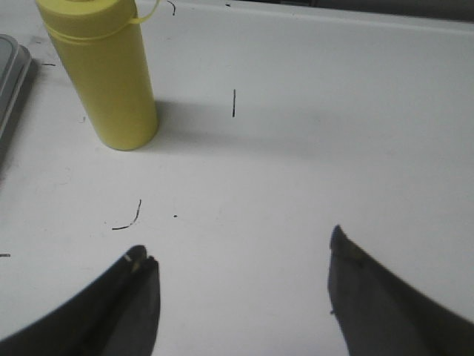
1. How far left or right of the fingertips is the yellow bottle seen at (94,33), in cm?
Left: 9.4 cm
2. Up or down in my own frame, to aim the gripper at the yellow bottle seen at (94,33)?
Up
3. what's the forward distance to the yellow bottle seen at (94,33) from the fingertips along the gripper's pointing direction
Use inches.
6.0 in
